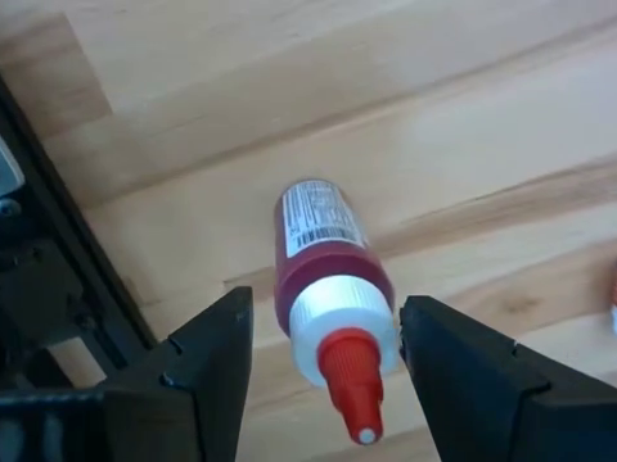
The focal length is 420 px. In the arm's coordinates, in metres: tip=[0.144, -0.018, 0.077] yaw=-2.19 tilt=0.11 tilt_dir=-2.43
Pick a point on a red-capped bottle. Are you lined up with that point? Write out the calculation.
Red-capped bottle: at (327, 289)
Spot straight below the gripper: (332, 307)
Offset right in the image: about -0.003 m
Offset up in the image: about 0.010 m
Image right, in the arm's axes = (cos(yaw), sin(yaw)) = (cos(-2.19), sin(-2.19)) = (-0.580, -0.814)
Image up, in the arm's axes = (-sin(yaw), cos(yaw)) = (0.814, -0.580)
Move = offset right * image right + offset up * image up = -0.003 * (-0.580, -0.814) + 0.010 * (0.814, -0.580) = (0.010, -0.003) m
New position = tip + move = (0.144, -0.018) + (0.010, -0.003) = (0.154, -0.021) m
Distance to move = sqrt(0.010^2 + (-0.003)^2) = 0.010 m
Lined up (within 0.02 m)? 0.010 < 0.02, so yes
